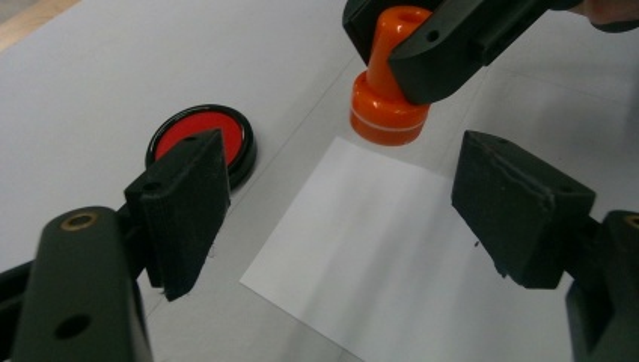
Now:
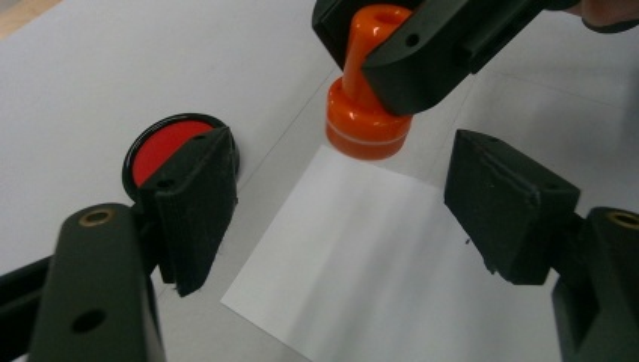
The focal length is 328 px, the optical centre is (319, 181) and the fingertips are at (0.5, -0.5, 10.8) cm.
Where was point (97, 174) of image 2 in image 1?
[117, 162]
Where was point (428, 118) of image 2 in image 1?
[442, 109]
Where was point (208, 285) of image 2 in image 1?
[224, 269]
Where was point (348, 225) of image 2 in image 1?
[361, 213]
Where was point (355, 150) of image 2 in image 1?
[377, 136]
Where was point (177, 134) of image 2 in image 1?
[198, 124]
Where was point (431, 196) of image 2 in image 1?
[441, 187]
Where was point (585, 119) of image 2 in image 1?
[591, 116]
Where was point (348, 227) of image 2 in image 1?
[361, 214]
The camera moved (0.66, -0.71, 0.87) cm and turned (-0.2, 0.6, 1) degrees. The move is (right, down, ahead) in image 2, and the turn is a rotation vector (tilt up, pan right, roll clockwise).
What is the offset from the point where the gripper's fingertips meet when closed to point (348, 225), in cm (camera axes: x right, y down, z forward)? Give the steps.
In image 1: (361, 213)
Lens distortion: small
Corrected for the turn = (361, 213) rotated by (0.2, -0.6, -1) degrees = (358, 211)
Disparity in y = 211 - 225 = -14 px
Pixels from centre = 211 - 181 = 30 px
Depth = (focal length * move down - pixels from centre * move ahead) / disparity = (328 * (-0.71) - 30 * 0.87) / (-14) = (-232.88 - 26.1) / (-14) = -258.98 / (-14) = 18.5 cm
Right of the camera = (x - centre x) * depth / focal length = (348 - 319) * 18.5 / 328 = 1.6 cm
Down from the camera = (y - centre y) * depth / focal length = (225 - 181) * 18.5 / 328 = 2.5 cm
From the fingertips = (right, down, depth) - fingertips = (1.6, 2.5, 18.5) - (0.5, -0.5, 10.8) = (1.1, 3.0, 7.7) cm
Between the fingers? no
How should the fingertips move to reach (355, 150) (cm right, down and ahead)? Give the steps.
In image 1: (377, 136)
Lens distortion: small
Corrected for the turn = (377, 136) rotated by (0.2, -0.6, -1) degrees = (373, 134)
Disparity in x = 373 - 355 = 18 px
Pixels from centre = 373 - 319 = 54 px
Depth = (focal length * move right - pixels from centre * move ahead) / disparity = (328 * 0.66 - 54 * 0.87) / 18 = (216.48 - 46.98) / 18 = 169.5 / 18 = 9.4 cm
Right of the camera = (x - centre x) * depth / focal length = (355 - 319) * 9.4 / 328 = 1.0 cm
Down from the camera = (y - centre y) * depth / focal length = (150 - 181) * 9.4 / 328 = -0.9 cm
From the fingertips = (right, down, depth) - fingertips = (1.0, -0.9, 9.4) - (0.5, -0.5, 10.8) = (0.5, -0.4, -1.4) cm
Between the fingers? yes
